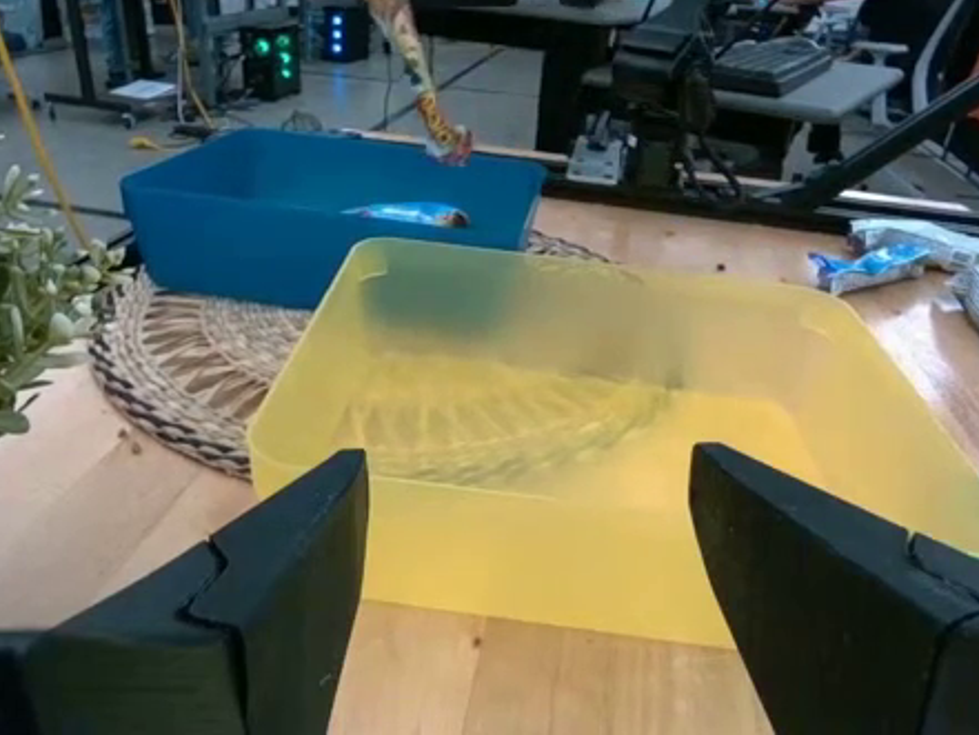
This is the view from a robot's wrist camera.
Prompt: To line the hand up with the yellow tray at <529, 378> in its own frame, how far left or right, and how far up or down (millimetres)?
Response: To center the yellow tray at <529, 378> on the tool axis, the gripper moves 29 mm right and 105 mm down.

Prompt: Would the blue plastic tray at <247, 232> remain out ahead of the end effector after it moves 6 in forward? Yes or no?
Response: Yes

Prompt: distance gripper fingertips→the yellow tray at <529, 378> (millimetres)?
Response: 303 mm from the fingertips.

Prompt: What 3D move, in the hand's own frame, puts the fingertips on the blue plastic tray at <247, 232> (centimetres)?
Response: Move the gripper 14.1 cm left, 3.1 cm down and 33.8 cm forward.

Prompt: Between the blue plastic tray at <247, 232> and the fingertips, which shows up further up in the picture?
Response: In the picture, the blue plastic tray at <247, 232> appears further up.

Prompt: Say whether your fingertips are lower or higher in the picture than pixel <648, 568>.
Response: In the picture, the fingertips appear higher than pixel <648, 568>.

